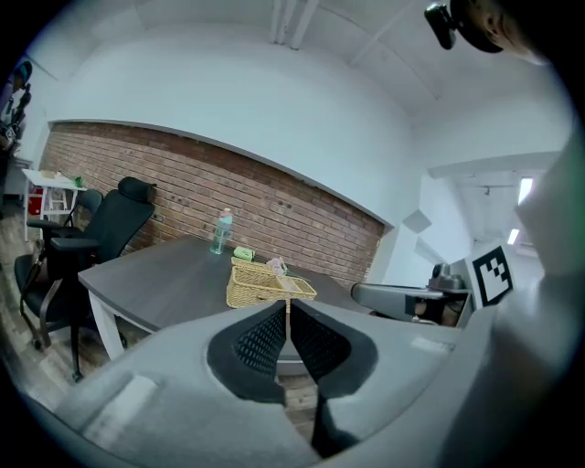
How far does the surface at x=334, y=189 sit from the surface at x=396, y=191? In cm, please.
Approx. 77.9 centimeters
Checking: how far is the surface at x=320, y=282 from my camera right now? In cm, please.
Approx. 93.3 centimeters
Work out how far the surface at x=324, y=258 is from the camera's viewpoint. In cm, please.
Approx. 119.3 centimeters
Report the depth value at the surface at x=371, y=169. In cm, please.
Approx. 107.9 centimeters
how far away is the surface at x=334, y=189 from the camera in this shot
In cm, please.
Approx. 100.3 centimeters
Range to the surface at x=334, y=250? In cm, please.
Approx. 121.2 centimeters
